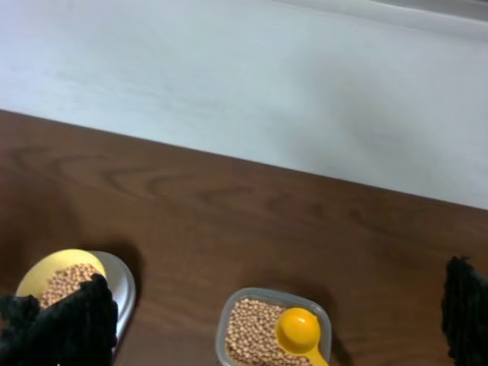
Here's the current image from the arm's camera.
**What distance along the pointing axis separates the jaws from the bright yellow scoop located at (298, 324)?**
29 centimetres

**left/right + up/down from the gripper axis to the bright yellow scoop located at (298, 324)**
4 centimetres right; 33 centimetres down

